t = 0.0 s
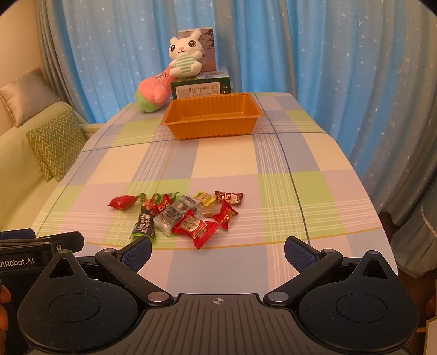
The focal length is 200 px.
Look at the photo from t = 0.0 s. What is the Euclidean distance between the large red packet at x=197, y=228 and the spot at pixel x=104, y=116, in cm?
146.3 cm
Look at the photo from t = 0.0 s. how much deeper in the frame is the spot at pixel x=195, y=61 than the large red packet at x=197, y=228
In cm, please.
29.2 cm
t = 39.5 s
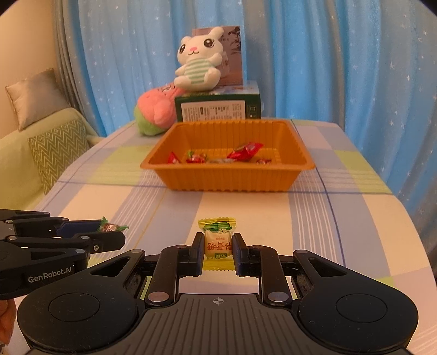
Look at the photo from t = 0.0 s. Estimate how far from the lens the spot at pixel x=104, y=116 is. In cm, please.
132.9 cm
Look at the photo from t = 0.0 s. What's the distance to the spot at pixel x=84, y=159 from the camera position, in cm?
55.7 cm
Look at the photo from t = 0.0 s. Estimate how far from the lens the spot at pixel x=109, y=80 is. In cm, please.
110.2 cm
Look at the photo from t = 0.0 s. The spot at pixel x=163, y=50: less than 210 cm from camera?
Yes
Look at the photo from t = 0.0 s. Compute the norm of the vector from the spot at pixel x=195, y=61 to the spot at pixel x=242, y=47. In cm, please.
32.8 cm
